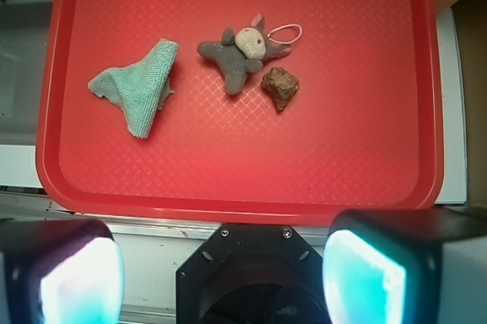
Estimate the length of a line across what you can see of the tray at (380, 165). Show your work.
Actual span ~ 41.3 cm
Opposite edges: (45, 71), (440, 86)
Span in the image = sqrt((440 - 45)**2 + (86 - 71)**2) = 395 px
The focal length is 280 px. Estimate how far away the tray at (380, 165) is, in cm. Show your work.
Depth = focal length * actual span / span in the image = 280 * 41.3 / 395 = 29.3 cm
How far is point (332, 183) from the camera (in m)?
0.279
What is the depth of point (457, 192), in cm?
27.7
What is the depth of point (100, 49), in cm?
30.0
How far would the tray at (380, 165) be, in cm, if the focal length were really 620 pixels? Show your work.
Depth = focal length * actual span / span in the image = 620 * 41.3 / 395 = 64.8 cm
